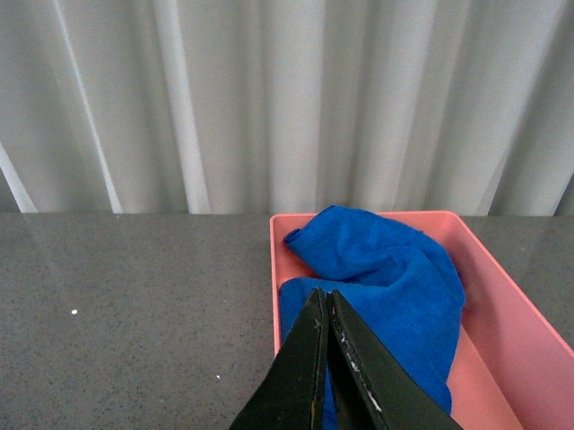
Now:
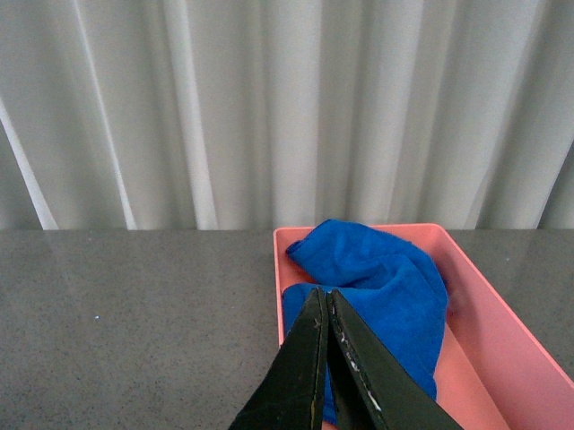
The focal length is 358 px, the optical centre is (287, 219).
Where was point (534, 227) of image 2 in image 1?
[551, 214]
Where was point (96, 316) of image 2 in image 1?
[74, 310]
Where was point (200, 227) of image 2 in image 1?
[191, 211]
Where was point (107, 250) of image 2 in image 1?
[89, 236]
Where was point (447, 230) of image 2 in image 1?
[462, 218]
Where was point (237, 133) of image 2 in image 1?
[230, 108]
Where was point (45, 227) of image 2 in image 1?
[22, 210]
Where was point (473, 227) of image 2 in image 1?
[485, 214]
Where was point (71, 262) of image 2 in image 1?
[49, 250]
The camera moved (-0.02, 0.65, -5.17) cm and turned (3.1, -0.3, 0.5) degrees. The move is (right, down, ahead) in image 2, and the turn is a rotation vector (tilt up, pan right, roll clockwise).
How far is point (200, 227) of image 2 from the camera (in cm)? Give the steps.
In image 1: (191, 211)
Lens distortion: small
Corrected for the turn = (191, 211) rotated by (-3.1, 0.3, -0.5) degrees = (193, 231)
Parallax in x = 193 - 200 = -7 px, too small to triangulate
Depth ~ 70.5 cm
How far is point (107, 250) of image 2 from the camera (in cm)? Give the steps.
In image 1: (89, 236)
Lens distortion: small
Corrected for the turn = (89, 236) rotated by (-3.1, 0.3, -0.5) degrees = (91, 257)
Parallax in x = 91 - 107 = -16 px
Pixels from centre = 91 - 287 = -196 px
Depth = (focal length * move right - pixels from centre * move ahead) / parallax = (358 * (-0.02) - (-196) * (-5.17)) / (-16) = (-7.16 - 1013.32) / (-16) = -1020.48 / (-16) = 63.8 cm
